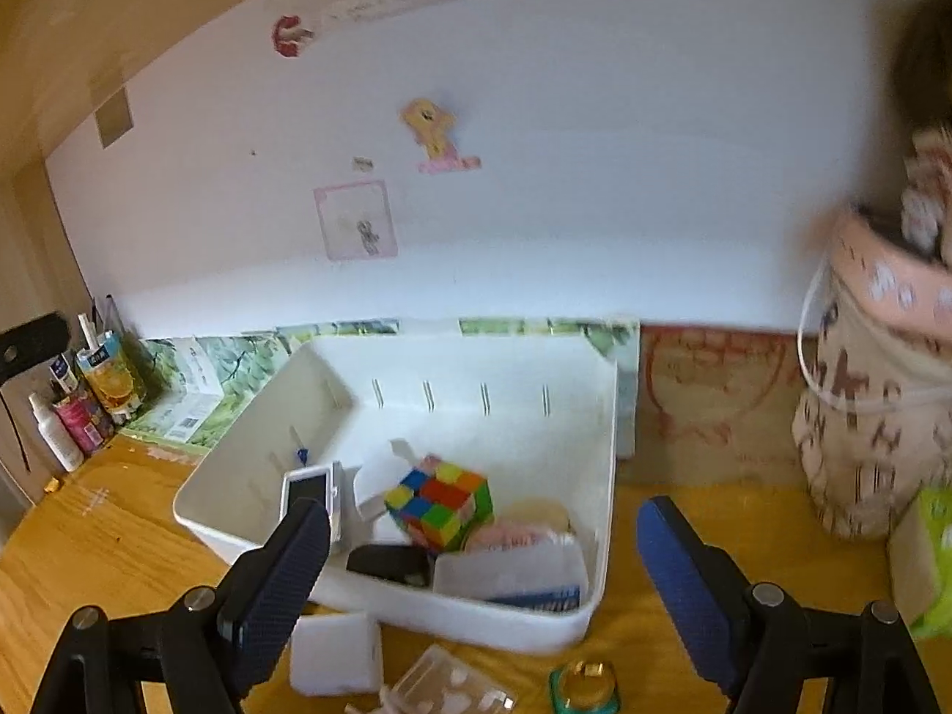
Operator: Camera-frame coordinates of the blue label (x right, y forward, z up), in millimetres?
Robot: (40, 231, -122)
